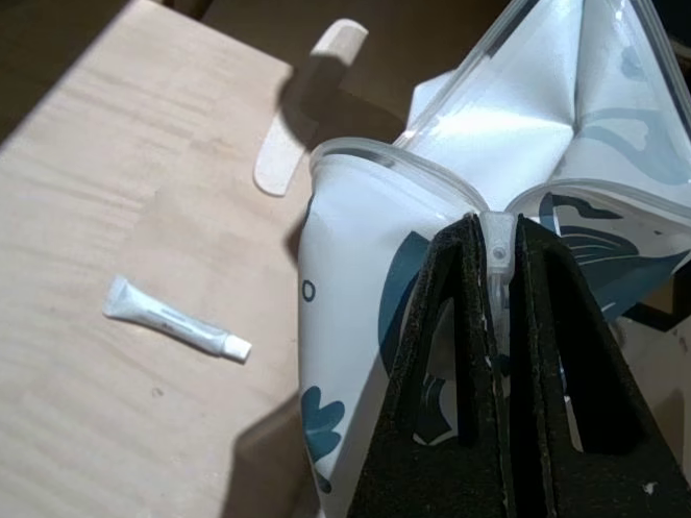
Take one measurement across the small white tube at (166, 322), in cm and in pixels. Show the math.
Physical size ≈ 7.2 cm
Endpoints: (108, 293), (245, 361)
Size in pixels = √((245 - 108)² + (361 - 293)²) = 153 px
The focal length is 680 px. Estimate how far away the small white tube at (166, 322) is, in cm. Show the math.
Depth = focal length · physical size / size in pixels = 680 · 7.2 / 153 = 32.0 cm
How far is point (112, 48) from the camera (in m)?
0.399
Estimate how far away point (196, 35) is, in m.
0.427
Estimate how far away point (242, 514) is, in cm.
30.6
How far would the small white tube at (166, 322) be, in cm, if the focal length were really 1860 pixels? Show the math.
Depth = focal length · physical size / size in pixels = 1860 · 7.2 / 153 = 87.5 cm
